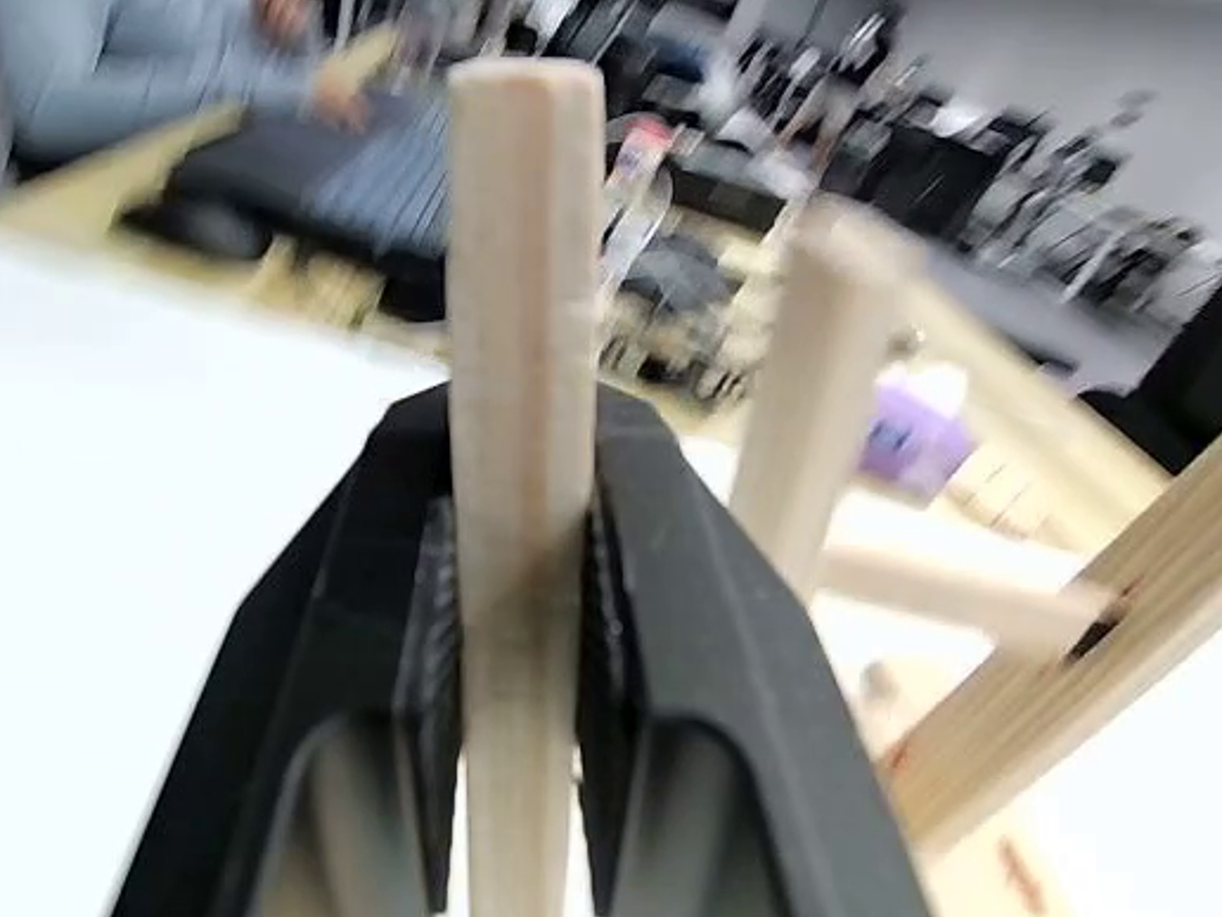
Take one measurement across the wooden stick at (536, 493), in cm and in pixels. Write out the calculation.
Physical span ≈ 1.3 cm
Edge pixels: (452, 492), (589, 494)
Apparent span = √((589 - 452)² + (494 - 492)²) = 137 px
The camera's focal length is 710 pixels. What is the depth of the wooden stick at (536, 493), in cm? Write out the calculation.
Distance = focal length × physical span / apparent span = 710 × 1.3 / 137 = 6.7 cm
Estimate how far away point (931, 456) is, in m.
0.568
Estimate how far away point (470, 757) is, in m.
0.078
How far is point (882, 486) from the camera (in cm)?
58.2
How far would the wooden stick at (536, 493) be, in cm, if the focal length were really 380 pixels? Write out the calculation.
Distance = focal length × physical span / apparent span = 380 × 1.3 / 137 = 3.6 cm
